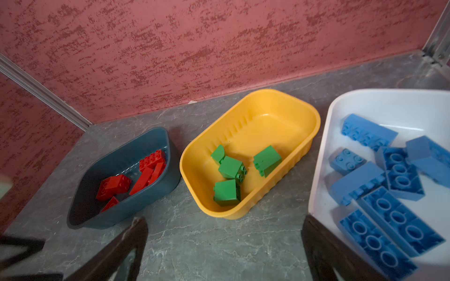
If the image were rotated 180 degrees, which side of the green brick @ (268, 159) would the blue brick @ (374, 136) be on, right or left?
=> left
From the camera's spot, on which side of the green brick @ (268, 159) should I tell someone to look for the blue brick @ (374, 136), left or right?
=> right
